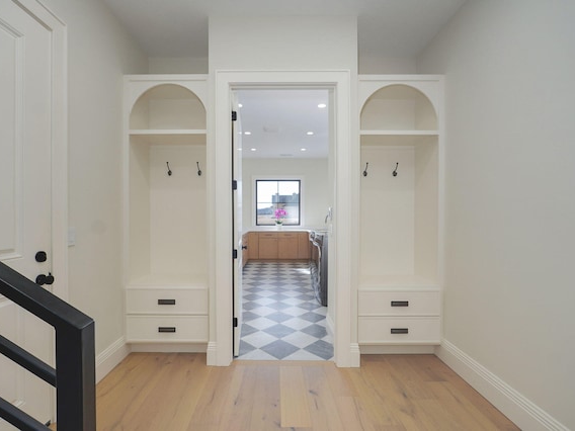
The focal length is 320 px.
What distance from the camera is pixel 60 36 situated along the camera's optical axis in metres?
1.87

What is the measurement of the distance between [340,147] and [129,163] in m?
1.77

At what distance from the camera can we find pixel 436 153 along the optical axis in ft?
9.15

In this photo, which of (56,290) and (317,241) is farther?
(317,241)

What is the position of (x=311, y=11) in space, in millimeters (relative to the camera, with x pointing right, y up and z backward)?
(182, 1588, -2515)

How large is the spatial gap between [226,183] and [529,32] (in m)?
2.12

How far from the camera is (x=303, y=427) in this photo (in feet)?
6.00

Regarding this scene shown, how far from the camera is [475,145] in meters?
2.33

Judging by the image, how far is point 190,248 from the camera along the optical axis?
3162 millimetres

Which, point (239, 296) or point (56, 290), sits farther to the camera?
point (239, 296)

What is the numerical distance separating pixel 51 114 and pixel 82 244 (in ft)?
2.71

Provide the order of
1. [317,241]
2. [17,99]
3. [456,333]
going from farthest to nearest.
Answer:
1. [317,241]
2. [456,333]
3. [17,99]

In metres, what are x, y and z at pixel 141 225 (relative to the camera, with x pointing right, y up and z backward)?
(-1.37, -0.09, -2.97)

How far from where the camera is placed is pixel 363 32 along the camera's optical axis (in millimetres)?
2849

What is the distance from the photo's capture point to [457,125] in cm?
256

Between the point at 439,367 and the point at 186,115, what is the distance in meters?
3.14

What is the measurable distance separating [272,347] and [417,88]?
8.58 feet

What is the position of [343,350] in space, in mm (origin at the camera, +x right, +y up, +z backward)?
(443, -1074, -2579)

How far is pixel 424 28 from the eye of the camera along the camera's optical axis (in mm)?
2779

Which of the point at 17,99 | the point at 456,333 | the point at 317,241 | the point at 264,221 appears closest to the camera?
the point at 17,99

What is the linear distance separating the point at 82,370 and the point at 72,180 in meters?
1.85

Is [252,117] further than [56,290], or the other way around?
[252,117]

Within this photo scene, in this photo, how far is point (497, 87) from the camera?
6.93ft
